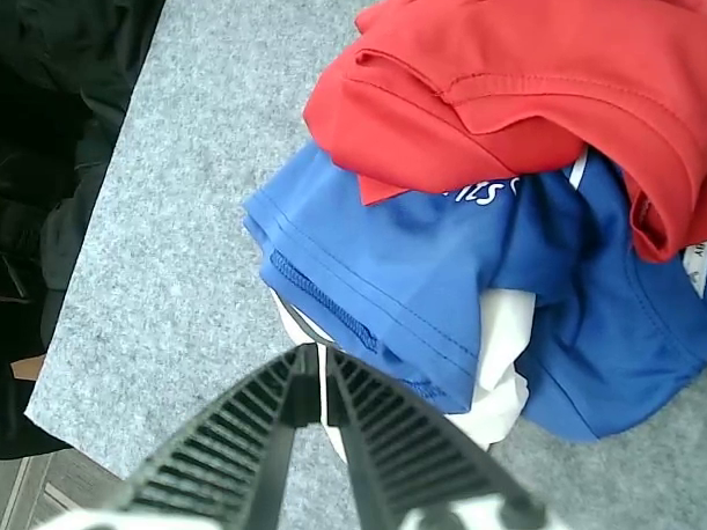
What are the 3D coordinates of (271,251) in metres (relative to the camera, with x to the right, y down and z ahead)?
(-0.046, -0.008, 0.294)

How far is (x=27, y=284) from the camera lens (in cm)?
134.4

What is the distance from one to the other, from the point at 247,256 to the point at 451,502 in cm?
29.7

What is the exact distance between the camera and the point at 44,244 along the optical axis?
860 millimetres

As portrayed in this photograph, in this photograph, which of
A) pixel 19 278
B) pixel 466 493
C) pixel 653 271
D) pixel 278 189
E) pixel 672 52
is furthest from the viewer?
pixel 19 278

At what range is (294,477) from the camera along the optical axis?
314mm

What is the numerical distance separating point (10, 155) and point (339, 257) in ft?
4.387

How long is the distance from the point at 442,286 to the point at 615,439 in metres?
0.124

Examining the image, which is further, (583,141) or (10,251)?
(10,251)

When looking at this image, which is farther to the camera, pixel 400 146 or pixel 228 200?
pixel 228 200

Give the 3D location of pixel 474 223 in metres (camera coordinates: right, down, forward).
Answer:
(0.052, -0.017, 0.223)

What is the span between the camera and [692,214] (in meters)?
0.233

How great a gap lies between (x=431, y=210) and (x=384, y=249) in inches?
1.14

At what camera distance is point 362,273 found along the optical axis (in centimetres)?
25.1

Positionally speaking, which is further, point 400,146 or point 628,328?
point 628,328

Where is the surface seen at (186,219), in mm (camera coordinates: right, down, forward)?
(-123, -34, 384)

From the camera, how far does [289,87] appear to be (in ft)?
1.199

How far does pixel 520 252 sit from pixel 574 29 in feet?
0.294

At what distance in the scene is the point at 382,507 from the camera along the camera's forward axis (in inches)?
3.04

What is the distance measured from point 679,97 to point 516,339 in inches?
4.24

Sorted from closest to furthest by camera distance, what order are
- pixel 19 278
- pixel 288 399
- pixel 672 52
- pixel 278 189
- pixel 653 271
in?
pixel 288 399, pixel 672 52, pixel 653 271, pixel 278 189, pixel 19 278

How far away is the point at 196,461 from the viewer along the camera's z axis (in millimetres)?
88

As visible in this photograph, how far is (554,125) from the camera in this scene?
0.697 feet
